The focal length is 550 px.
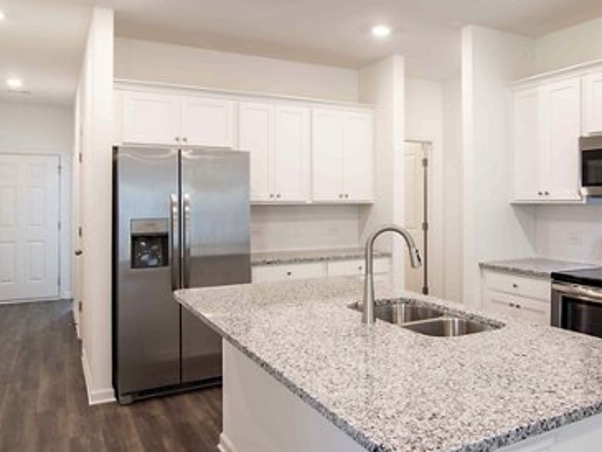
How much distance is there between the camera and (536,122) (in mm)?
3781

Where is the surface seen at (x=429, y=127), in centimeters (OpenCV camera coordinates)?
(141, -108, 582)

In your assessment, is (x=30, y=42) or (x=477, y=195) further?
(x=30, y=42)

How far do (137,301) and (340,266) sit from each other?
1.61 metres

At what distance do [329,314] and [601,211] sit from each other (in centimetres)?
250

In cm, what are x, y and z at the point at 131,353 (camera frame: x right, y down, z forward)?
(-112, 85, 395)

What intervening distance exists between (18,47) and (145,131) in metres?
1.59

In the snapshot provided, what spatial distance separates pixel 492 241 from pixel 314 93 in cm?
229

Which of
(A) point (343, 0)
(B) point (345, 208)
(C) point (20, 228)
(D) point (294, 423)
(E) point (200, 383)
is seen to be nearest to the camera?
(D) point (294, 423)

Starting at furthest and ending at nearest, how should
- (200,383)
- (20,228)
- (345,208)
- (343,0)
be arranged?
(20,228) > (345,208) > (200,383) > (343,0)

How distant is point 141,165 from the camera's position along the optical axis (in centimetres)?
390

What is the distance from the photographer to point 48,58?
5.26 meters

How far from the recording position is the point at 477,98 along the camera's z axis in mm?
3865

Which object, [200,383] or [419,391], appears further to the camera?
[200,383]

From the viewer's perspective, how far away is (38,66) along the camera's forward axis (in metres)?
5.60

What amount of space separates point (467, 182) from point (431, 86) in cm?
225

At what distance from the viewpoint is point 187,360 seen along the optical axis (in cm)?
412

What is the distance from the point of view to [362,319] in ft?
6.90

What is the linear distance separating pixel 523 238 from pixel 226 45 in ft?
9.53

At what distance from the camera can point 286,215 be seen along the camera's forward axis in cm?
505

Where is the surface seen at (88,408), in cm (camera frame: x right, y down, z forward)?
(-136, 118, 389)

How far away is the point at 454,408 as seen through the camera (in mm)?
1198

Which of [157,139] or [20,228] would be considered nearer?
[157,139]
